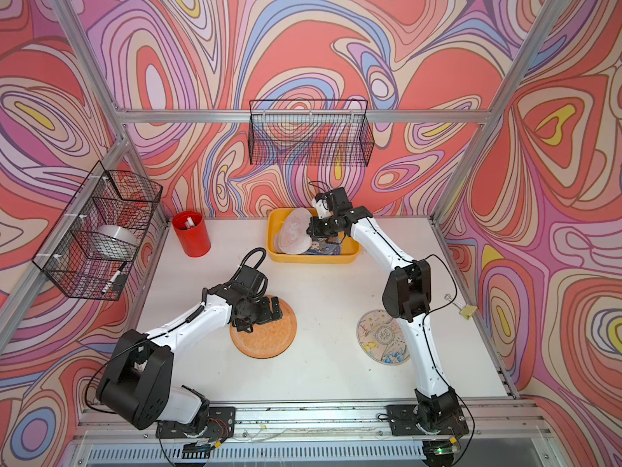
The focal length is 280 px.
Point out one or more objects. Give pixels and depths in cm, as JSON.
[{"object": "red cylindrical cup", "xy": [191, 230], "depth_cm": 101.1}, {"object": "silver tape roll in basket", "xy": [117, 243], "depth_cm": 71.3}]
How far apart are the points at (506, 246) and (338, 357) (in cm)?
61.0
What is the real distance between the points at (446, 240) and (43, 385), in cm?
139.6
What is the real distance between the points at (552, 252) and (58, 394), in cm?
126.7
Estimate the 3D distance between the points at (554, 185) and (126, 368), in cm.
101.6
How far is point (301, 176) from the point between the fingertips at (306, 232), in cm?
25.0
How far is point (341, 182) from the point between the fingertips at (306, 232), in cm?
28.6
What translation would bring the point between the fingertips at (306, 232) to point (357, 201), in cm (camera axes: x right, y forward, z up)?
22.8, 19.7, 14.1
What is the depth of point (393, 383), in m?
0.826
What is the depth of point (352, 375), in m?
0.830
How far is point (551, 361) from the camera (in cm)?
72.4
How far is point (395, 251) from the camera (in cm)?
66.3
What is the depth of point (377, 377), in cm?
83.3
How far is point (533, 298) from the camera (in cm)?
77.0
